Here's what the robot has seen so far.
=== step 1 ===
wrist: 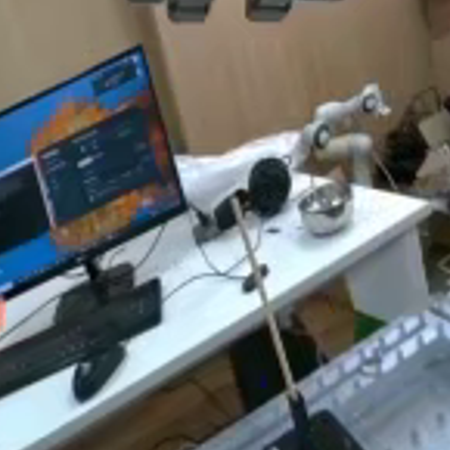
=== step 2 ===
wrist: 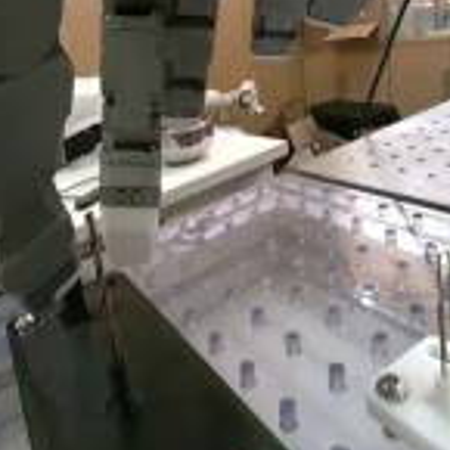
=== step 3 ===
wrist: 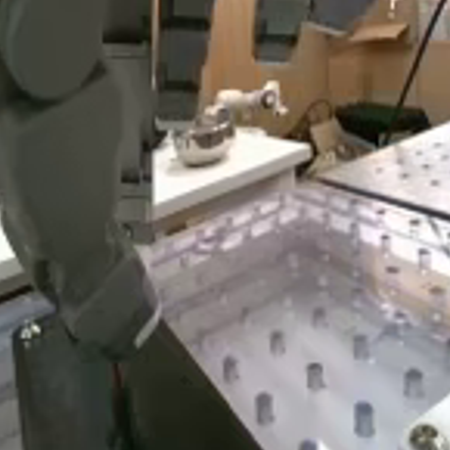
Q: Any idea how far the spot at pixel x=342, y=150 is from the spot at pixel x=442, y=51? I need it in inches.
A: 28.1 inches
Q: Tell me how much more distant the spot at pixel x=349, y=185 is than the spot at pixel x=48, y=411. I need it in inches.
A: 7.4 inches
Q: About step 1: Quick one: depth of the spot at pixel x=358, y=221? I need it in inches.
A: 34.2 inches
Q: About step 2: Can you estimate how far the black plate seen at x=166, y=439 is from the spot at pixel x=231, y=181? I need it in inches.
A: 23.0 inches
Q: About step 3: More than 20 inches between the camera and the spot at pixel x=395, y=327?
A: no
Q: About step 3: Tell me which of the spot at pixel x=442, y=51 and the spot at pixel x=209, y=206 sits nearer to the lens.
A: the spot at pixel x=209, y=206
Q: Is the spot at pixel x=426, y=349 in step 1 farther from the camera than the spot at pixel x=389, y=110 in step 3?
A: no
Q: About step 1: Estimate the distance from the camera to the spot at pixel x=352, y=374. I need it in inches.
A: 17.1 inches
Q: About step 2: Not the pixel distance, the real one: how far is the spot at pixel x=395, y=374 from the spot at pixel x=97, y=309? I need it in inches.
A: 5.6 inches
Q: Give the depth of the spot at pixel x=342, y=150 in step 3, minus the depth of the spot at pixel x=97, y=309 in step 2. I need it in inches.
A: 93.4 inches
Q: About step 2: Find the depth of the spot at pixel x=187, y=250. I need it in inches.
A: 11.4 inches
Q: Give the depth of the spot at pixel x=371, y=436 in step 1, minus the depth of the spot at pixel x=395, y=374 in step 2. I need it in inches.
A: 8.5 inches
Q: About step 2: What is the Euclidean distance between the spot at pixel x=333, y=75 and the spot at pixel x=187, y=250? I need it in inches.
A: 120.0 inches
